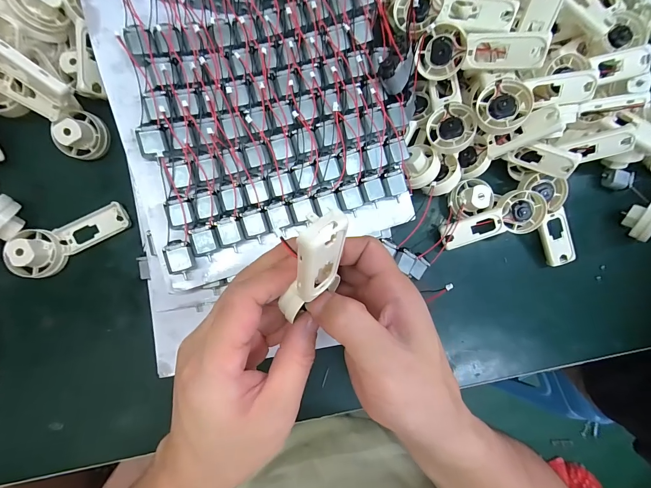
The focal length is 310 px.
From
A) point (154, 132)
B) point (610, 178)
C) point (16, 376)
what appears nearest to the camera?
point (154, 132)

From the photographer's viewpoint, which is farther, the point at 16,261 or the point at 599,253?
the point at 599,253

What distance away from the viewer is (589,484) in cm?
98.6

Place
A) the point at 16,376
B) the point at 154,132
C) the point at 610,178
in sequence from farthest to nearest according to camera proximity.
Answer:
1. the point at 610,178
2. the point at 16,376
3. the point at 154,132

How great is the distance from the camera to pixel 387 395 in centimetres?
14.7

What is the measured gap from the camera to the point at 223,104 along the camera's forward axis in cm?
23.8

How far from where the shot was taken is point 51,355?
0.27m

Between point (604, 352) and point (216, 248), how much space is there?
0.40 meters

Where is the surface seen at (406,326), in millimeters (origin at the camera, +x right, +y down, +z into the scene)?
(44, 44, 167)

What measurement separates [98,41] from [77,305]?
0.21 metres

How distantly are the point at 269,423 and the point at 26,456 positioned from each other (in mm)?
248

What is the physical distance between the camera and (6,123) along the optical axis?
265 mm

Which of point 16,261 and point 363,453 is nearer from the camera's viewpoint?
point 16,261

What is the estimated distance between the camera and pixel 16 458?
0.25 metres

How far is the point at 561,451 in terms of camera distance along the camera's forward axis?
3.438 ft

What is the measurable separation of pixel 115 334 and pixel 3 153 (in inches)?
7.03

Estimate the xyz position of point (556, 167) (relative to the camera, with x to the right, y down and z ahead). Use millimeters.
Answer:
(205, -68, 276)

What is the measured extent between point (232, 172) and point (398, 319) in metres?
0.16

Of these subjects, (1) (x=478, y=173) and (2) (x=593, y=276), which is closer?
(1) (x=478, y=173)

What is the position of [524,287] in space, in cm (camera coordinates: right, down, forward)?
(20.4, 4.5, 31.8)

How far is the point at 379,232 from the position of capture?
0.890 ft

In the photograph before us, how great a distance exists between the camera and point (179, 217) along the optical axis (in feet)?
0.75

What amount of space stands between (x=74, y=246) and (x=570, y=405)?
0.87 metres
